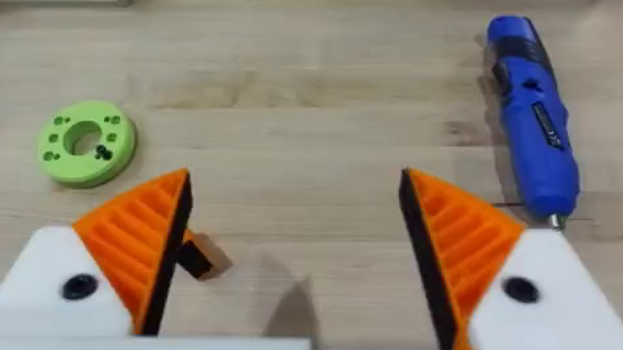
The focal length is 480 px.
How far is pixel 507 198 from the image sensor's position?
0.432 meters

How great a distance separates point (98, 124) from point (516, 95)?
0.388m

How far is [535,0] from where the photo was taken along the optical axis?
1.718 feet

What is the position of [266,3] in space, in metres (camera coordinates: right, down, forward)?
(-0.051, -0.195, 0.535)

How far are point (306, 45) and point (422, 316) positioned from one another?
0.958 feet

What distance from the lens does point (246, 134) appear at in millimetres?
465

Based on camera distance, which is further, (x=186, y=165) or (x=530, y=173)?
(x=186, y=165)

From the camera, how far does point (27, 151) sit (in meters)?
0.464

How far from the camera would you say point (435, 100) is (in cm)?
47.5

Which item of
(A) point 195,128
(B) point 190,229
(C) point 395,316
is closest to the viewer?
(C) point 395,316

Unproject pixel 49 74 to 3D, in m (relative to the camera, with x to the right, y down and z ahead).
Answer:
(-0.284, -0.109, 0.503)

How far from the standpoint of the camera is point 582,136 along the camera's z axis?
45.5 centimetres

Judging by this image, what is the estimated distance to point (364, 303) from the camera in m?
0.398

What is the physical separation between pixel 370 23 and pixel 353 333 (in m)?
0.319

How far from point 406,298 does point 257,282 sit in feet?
0.402

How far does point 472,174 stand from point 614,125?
0.474 feet

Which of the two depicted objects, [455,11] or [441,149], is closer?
[441,149]

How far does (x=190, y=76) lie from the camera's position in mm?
496

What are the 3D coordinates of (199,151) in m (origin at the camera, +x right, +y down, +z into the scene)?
(-0.108, -0.022, 0.459)

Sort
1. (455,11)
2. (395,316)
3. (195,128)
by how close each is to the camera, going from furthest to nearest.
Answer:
1. (455,11)
2. (195,128)
3. (395,316)

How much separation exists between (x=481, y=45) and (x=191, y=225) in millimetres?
343

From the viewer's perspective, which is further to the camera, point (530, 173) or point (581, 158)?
point (581, 158)

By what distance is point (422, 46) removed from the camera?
503 mm
